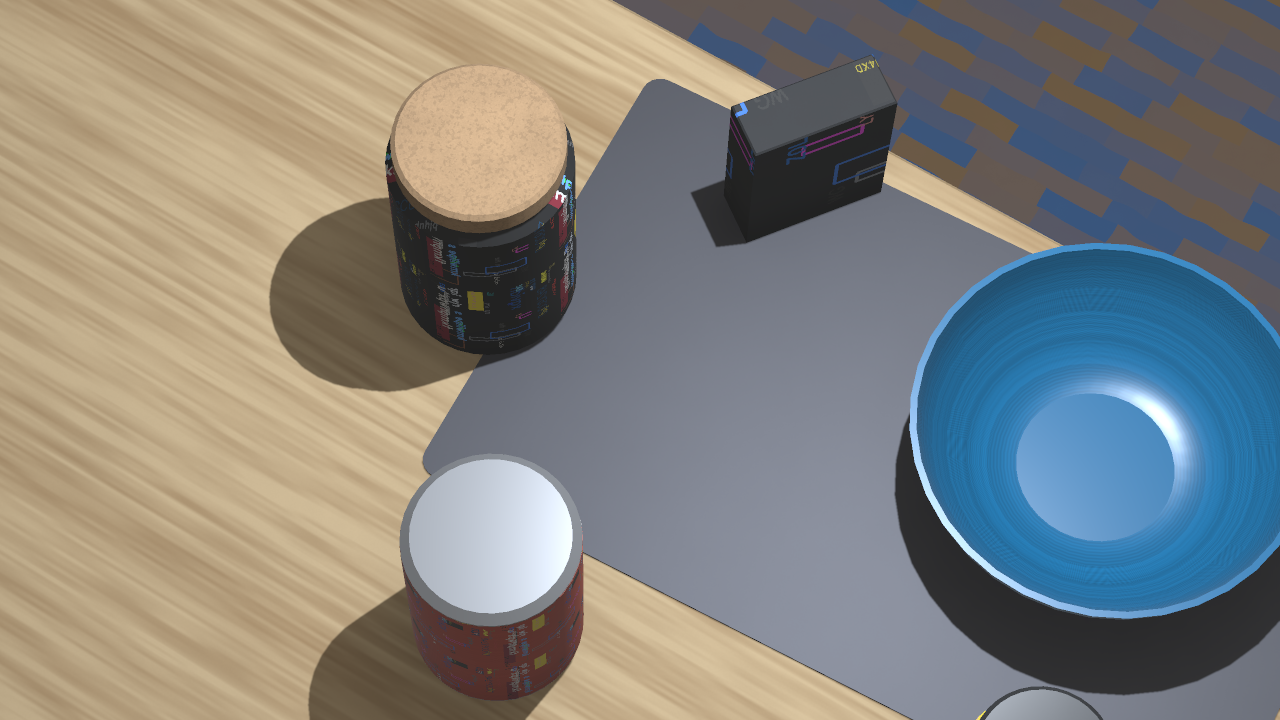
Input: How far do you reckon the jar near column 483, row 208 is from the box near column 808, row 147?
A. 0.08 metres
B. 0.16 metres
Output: B
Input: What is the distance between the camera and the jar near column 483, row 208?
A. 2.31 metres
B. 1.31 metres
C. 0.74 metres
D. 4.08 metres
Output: B
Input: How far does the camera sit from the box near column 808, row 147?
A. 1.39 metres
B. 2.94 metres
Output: A
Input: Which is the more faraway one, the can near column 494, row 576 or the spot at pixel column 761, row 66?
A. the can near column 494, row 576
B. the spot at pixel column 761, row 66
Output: B
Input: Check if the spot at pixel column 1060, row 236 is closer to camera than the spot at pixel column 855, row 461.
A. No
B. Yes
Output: A
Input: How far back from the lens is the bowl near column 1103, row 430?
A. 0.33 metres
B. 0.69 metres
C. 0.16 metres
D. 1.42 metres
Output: D
